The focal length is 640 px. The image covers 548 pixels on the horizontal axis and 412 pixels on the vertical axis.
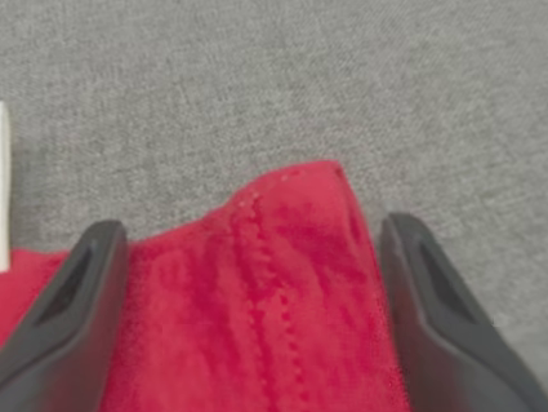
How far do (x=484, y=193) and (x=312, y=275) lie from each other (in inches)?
1.38

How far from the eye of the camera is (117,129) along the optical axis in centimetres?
12.1

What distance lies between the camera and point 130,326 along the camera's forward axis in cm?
9.4

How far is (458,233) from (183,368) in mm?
47

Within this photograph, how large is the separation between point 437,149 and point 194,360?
0.182ft

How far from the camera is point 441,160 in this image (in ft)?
0.365

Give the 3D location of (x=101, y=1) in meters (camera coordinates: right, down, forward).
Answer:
(-0.041, -0.048, 0.144)

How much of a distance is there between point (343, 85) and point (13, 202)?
0.215ft

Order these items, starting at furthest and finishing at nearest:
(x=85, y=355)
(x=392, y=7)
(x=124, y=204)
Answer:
(x=392, y=7) → (x=124, y=204) → (x=85, y=355)

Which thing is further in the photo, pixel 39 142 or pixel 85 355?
pixel 39 142

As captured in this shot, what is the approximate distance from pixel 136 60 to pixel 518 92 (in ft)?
0.253

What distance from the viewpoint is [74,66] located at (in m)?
0.132

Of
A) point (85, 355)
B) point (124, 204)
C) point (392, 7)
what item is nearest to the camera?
point (85, 355)

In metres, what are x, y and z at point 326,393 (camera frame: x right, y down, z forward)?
(0.007, 0.024, 0.087)

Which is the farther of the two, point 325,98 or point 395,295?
point 325,98

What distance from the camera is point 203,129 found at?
0.390ft

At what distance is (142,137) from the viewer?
119 mm

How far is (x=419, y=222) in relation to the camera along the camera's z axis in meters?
0.098

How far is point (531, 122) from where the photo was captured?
11.5 cm

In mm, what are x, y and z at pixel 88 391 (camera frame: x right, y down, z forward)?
(-24, 24, 84)

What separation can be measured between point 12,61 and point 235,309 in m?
0.082

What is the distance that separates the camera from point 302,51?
129mm

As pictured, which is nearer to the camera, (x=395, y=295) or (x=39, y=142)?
(x=395, y=295)
